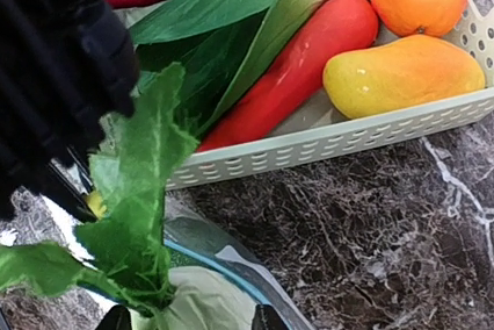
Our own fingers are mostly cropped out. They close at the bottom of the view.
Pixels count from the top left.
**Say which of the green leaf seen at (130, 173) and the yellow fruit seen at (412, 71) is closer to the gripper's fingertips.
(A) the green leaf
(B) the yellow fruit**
A

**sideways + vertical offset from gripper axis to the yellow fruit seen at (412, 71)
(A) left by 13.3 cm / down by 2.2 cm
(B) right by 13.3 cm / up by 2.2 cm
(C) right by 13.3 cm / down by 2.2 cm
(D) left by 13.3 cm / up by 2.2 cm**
B

